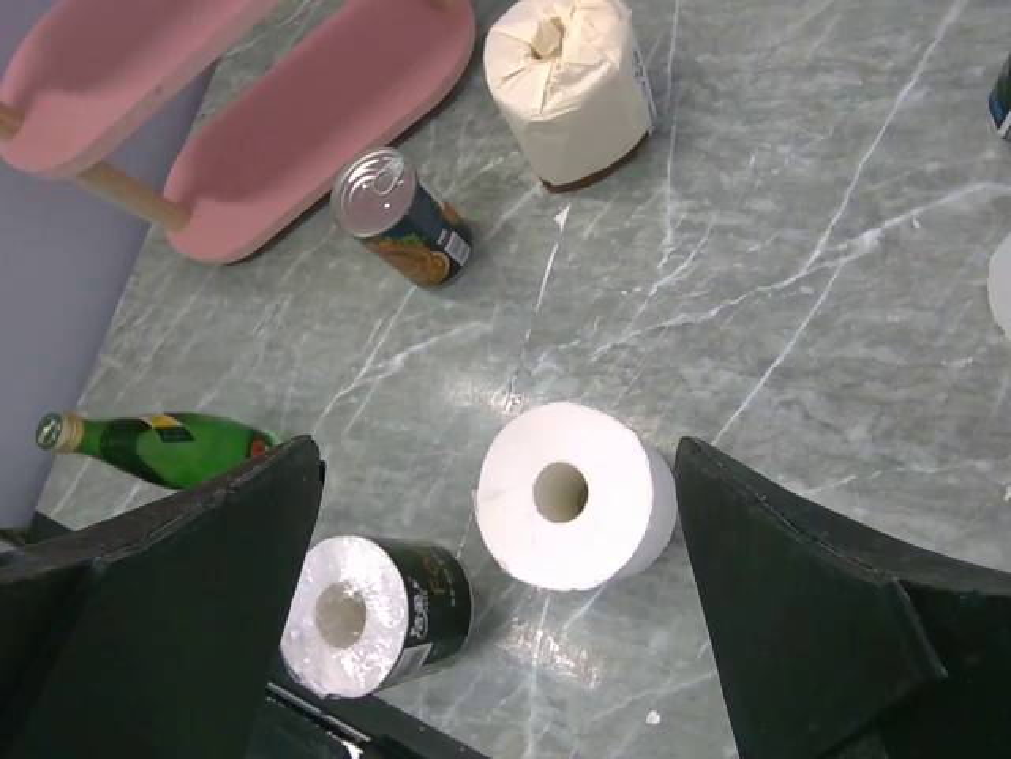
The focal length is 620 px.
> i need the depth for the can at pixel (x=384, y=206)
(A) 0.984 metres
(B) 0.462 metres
B
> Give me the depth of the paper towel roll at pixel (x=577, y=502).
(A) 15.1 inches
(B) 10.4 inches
A
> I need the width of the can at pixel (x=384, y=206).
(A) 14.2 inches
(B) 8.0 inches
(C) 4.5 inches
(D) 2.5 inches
D
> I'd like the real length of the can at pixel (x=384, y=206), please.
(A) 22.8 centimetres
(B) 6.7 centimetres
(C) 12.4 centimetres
C
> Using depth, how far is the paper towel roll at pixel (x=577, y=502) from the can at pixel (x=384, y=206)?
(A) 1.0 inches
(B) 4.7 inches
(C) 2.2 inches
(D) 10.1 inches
D
